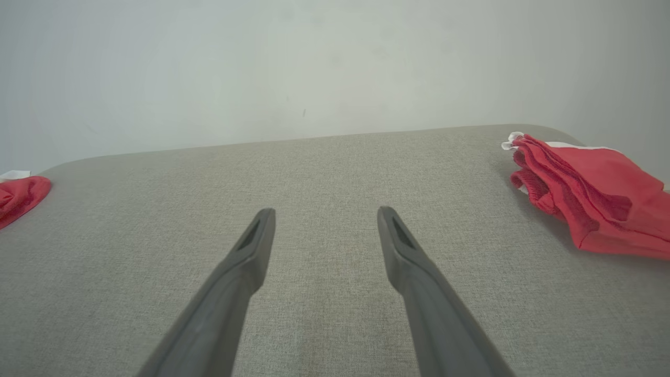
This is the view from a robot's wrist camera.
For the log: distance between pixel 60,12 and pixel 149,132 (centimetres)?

28.9 cm

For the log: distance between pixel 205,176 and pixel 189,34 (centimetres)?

36.2 cm

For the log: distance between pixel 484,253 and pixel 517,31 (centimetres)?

49.4 cm

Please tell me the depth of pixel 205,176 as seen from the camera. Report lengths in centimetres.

36.6 cm

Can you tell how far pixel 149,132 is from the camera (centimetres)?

64.9 cm

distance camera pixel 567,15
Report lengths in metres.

0.436 m

